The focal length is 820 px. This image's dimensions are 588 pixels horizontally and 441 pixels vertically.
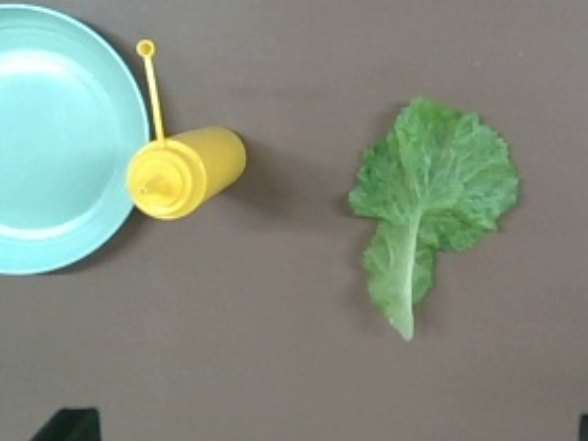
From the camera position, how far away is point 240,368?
65.1cm

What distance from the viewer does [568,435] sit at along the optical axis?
628 mm

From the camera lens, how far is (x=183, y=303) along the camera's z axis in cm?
64.7

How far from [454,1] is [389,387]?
0.30 m

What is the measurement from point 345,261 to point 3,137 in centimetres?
27.3

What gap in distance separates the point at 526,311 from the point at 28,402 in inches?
15.39

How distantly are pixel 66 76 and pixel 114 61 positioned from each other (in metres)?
0.04

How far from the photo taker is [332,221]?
24.51 inches

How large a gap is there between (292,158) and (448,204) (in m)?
0.12

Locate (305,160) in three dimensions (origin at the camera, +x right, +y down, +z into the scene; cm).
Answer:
(1.0, -4.6, 61.8)

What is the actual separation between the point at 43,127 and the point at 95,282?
0.12m

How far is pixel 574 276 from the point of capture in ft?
1.99

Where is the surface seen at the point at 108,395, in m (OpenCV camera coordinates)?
(-0.140, 0.133, 0.667)

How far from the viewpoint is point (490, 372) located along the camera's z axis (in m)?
0.63

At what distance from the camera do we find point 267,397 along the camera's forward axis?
65.2 cm

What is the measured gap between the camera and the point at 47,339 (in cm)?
66.6

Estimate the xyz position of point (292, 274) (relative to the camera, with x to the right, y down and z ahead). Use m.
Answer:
(0.001, 0.040, 0.633)

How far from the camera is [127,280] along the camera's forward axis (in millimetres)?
650
